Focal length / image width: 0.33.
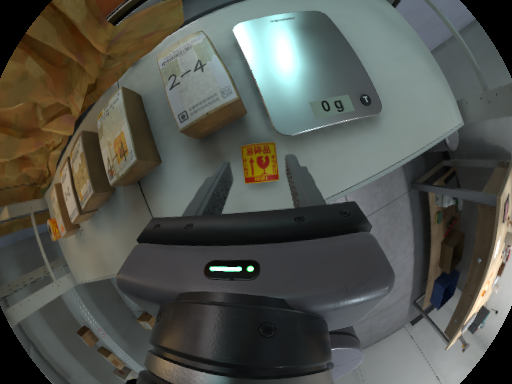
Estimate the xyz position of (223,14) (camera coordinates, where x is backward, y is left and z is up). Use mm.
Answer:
(-189, 62, 338)

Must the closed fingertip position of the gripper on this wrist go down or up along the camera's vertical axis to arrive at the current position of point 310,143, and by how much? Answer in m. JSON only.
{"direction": "up", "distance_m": 0.037}

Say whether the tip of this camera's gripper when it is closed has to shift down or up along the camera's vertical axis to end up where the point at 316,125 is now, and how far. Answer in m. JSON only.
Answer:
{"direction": "up", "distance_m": 0.055}

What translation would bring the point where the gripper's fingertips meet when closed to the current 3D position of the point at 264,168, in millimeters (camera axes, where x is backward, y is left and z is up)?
(-26, -8, 3)

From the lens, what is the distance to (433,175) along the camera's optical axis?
908 millimetres

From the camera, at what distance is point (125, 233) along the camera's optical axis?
0.261 meters

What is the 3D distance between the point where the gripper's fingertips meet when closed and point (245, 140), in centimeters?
5.6

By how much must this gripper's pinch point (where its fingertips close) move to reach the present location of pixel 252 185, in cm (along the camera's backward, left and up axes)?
(-3.9, 0.7, -1.8)

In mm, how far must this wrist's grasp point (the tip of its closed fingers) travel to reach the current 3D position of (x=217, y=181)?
59

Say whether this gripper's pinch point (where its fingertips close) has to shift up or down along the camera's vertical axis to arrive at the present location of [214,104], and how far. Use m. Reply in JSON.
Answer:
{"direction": "up", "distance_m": 0.066}

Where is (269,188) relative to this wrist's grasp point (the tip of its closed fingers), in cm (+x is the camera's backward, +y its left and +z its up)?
(-3.7, -1.5, -2.2)

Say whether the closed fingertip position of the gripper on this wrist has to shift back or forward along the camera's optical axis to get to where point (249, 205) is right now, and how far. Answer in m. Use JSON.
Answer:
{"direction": "forward", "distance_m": 0.043}

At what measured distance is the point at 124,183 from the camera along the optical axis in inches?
8.22

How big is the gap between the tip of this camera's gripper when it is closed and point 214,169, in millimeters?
73

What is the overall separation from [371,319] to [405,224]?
1101mm

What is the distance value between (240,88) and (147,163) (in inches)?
6.63

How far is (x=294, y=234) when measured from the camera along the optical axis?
0.061 metres

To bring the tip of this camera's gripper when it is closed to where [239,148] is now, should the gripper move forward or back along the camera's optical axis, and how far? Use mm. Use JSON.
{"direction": "forward", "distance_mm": 35}

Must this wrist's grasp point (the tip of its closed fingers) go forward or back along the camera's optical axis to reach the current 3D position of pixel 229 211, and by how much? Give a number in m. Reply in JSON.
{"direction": "forward", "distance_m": 0.047}

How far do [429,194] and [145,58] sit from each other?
1613mm
